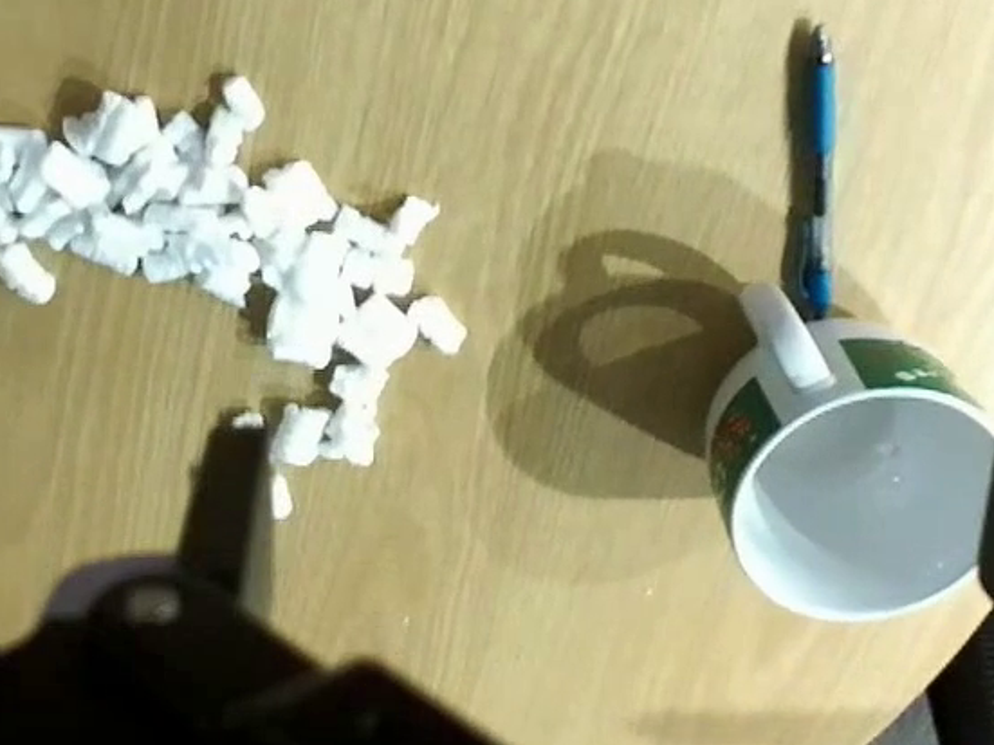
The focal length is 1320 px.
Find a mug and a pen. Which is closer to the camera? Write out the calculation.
Mug: at (850, 442), depth ≈ 63.4 cm
Pen: at (819, 40), depth ≈ 54.5 cm
Compare the depths: 54.5 < 63.4
Answer: pen
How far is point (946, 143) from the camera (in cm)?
57.0
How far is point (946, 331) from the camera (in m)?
0.614
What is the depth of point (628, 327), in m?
0.608
